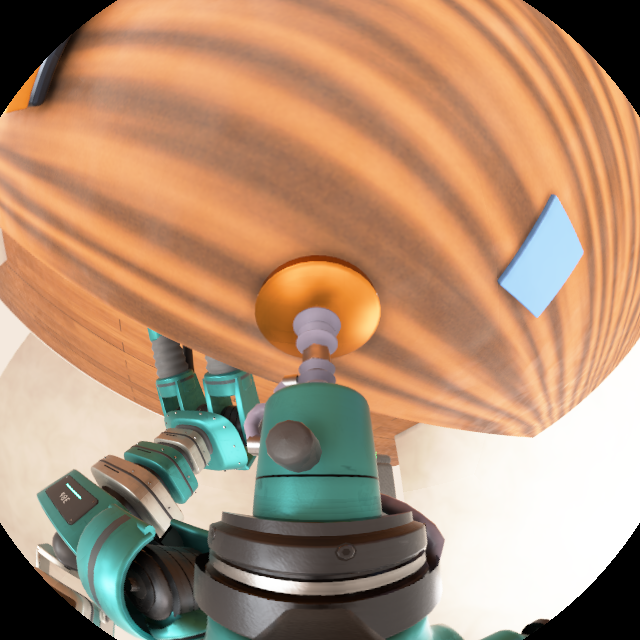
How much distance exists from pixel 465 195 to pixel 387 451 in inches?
127.45

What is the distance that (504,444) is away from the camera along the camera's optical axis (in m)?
1.154

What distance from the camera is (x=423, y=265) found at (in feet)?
0.344

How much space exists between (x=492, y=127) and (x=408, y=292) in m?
0.099

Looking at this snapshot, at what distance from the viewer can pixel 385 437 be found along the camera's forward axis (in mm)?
2229

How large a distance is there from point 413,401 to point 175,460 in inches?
15.49

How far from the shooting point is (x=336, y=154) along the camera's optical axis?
7.3 cm

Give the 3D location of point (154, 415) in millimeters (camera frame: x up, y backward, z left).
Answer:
(-1116, -2013, 1934)

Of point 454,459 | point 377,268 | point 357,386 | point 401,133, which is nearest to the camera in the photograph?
point 401,133

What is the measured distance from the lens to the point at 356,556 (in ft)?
0.083

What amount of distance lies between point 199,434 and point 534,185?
23.26 inches

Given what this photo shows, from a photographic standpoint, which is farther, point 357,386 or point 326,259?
point 357,386

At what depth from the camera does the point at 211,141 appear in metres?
0.066

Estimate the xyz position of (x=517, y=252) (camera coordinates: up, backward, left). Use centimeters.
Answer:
(3.9, -9.4, -11.5)

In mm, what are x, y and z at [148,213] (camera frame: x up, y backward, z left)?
(53, -82, 85)

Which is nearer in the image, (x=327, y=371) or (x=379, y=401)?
(x=327, y=371)

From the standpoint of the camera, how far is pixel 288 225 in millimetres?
93

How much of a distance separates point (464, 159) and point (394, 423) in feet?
7.501

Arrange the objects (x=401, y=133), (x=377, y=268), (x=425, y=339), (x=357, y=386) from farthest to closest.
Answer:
(x=357, y=386) → (x=425, y=339) → (x=377, y=268) → (x=401, y=133)

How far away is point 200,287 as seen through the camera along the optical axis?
112mm

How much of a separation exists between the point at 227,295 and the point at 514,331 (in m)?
0.209

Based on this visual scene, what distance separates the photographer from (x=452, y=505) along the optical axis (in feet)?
4.006
